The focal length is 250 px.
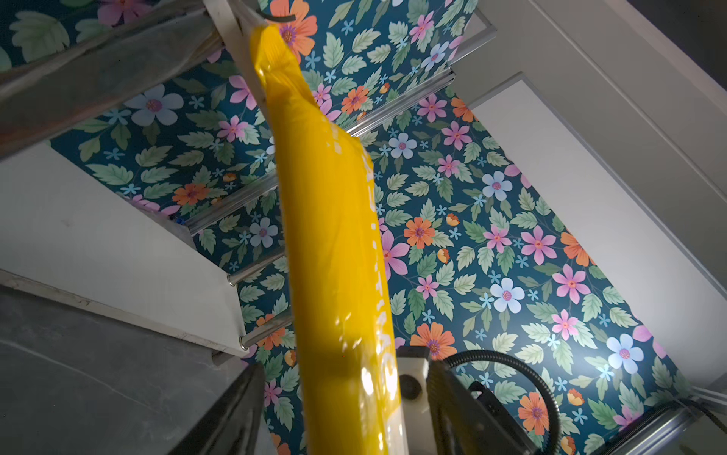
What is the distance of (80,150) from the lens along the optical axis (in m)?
0.435

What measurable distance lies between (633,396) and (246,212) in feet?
3.683

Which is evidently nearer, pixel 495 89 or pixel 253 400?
pixel 253 400

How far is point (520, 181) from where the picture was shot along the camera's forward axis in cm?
75.8

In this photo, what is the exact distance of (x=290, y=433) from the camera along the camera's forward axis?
0.658 meters

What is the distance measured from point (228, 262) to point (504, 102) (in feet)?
3.361

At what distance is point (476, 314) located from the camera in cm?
68.7

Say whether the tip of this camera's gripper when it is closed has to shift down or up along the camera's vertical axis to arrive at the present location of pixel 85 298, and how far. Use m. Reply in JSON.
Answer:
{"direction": "down", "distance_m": 0.021}

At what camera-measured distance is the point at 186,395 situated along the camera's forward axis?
43.3 cm

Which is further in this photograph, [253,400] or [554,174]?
[554,174]

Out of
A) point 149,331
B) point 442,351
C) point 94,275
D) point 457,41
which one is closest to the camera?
point 94,275

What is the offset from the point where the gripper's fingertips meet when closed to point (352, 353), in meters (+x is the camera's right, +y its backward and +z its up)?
(0.002, 0.000, 0.008)

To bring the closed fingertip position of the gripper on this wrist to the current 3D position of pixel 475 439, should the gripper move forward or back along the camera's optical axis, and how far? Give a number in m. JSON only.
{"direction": "back", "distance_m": 0.026}

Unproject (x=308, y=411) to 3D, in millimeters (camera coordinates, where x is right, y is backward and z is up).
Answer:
(-15, -94, -63)

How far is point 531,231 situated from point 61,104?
0.911m

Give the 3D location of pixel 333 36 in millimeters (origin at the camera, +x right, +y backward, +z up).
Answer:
(-32, -511, 364)

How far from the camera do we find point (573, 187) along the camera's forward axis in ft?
2.533

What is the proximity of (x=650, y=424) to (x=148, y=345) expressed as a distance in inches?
42.82

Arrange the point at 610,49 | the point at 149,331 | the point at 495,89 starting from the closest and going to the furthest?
the point at 149,331, the point at 495,89, the point at 610,49

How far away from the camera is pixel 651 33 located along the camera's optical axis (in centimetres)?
115.8

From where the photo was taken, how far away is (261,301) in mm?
733

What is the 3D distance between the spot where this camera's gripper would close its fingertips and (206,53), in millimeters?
240

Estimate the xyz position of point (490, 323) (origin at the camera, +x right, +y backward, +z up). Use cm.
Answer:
(37.9, -67.9, -23.4)

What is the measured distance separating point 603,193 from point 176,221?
1.249m

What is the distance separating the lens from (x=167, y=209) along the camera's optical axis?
676 mm

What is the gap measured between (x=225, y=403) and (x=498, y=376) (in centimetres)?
77.9

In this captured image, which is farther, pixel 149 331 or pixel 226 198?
pixel 226 198
